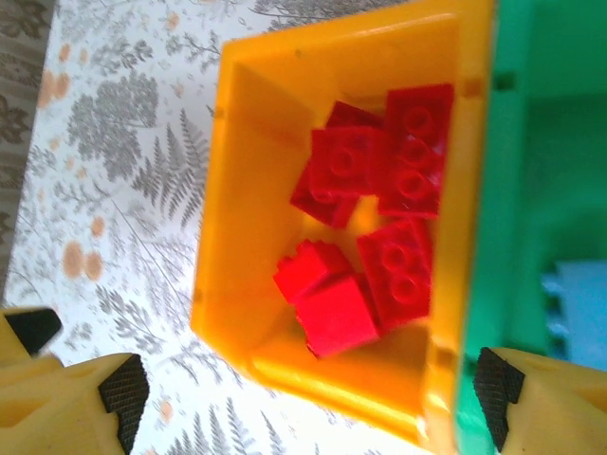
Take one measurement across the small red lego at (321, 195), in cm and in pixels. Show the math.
True span ~ 3.5 cm
Edges: (298, 182), (351, 213)
Span in the image = sqrt((351 - 298)**2 + (213 - 182)**2) = 61 px
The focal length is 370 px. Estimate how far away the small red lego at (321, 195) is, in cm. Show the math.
Depth = focal length * true span / span in the image = 370 * 3.5 / 61 = 21.2 cm
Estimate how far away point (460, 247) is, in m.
0.118
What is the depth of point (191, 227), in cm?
29.6
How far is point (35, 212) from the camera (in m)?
0.436
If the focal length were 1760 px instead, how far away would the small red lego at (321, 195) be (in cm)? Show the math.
Depth = focal length * true span / span in the image = 1760 * 3.5 / 61 = 101.0 cm
